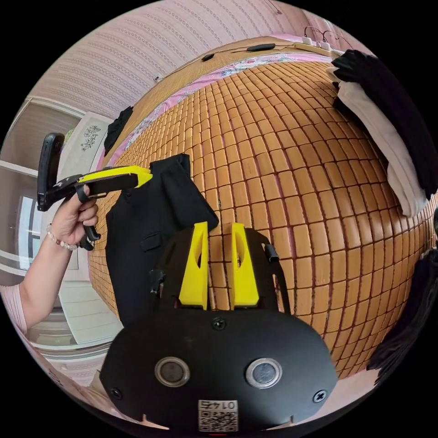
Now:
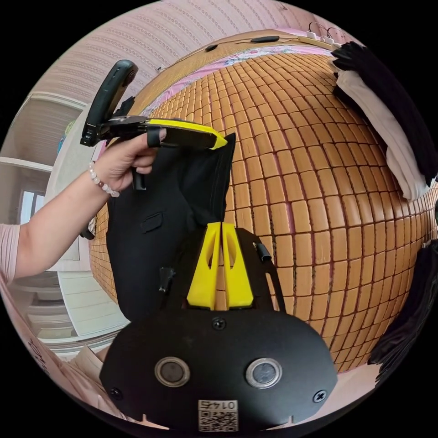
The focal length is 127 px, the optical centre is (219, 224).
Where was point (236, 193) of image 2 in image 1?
[237, 215]
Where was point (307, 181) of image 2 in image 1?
[309, 204]
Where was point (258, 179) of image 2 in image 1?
[259, 201]
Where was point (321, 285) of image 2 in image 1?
[321, 304]
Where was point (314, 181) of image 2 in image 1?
[316, 204]
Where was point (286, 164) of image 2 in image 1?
[287, 186]
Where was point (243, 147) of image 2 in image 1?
[244, 167]
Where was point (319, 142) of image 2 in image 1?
[321, 161]
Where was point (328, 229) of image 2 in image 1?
[329, 252]
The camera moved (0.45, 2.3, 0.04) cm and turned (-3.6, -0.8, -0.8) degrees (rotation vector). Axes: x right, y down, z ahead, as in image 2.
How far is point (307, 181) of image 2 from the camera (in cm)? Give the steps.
Match in image 1: (309, 204)
Lens distortion: too large to triangulate
Estimated depth ≈ 14.0 cm
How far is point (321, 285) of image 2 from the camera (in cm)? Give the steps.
Match in image 1: (321, 304)
Lens distortion: too large to triangulate
Estimated depth ≈ 12.0 cm
